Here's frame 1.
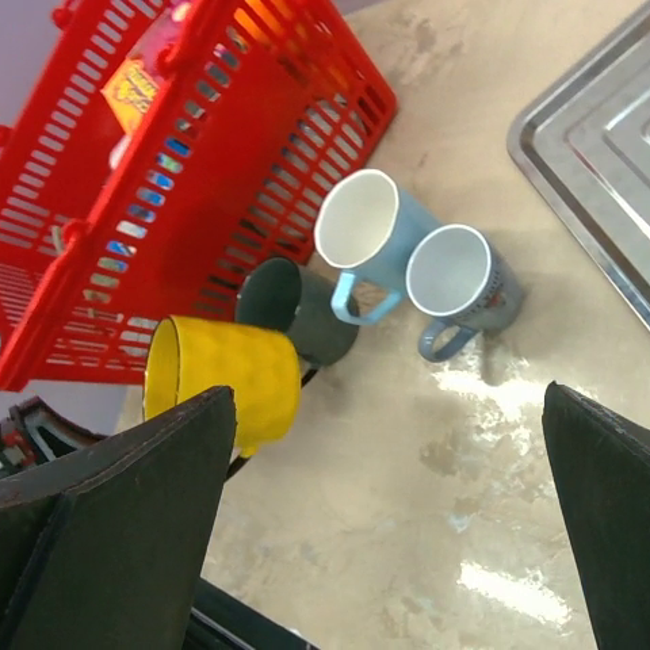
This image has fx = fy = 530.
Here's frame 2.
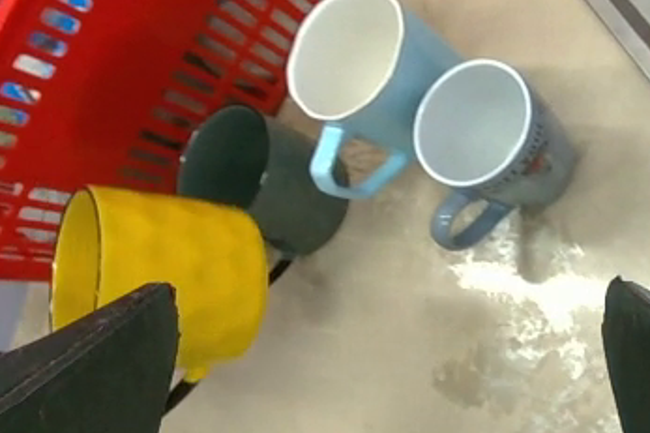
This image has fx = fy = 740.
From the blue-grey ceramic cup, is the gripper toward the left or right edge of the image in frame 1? left
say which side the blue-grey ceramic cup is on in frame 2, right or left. right
